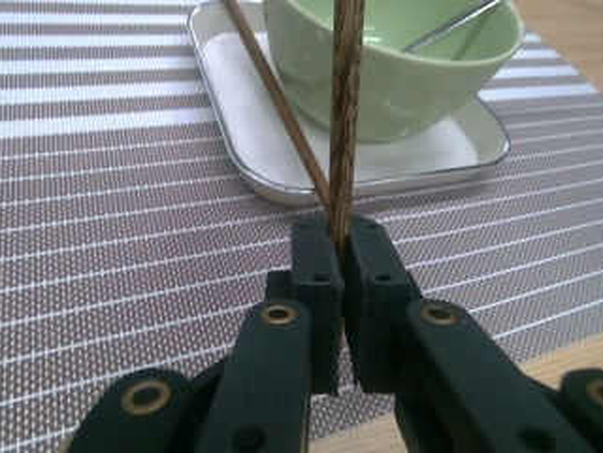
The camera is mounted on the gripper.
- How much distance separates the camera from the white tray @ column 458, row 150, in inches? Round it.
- ~9 in
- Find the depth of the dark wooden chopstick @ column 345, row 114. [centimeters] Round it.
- ~9 cm
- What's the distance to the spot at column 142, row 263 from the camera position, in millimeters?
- ~155 mm
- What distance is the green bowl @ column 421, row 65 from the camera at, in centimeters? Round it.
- ~15 cm
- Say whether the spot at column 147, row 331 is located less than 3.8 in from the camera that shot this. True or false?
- False
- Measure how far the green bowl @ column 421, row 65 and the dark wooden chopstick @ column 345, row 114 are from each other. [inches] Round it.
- ~3 in
